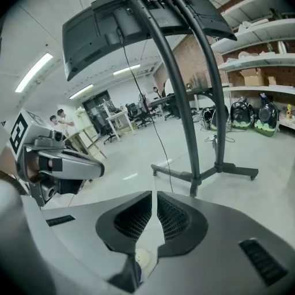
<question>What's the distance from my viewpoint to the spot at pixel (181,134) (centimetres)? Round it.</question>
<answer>Depth: 146 cm.</answer>
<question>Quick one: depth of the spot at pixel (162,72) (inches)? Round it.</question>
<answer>That's 138 in.</answer>
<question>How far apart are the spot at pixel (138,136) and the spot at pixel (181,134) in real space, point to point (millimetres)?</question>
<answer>About 1192 mm apart.</answer>
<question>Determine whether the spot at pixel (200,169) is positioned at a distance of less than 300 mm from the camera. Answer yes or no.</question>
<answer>no</answer>
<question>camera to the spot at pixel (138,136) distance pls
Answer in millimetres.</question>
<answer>Somewhere near 2315 mm.</answer>
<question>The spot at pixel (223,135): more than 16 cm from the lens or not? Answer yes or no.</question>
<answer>yes</answer>
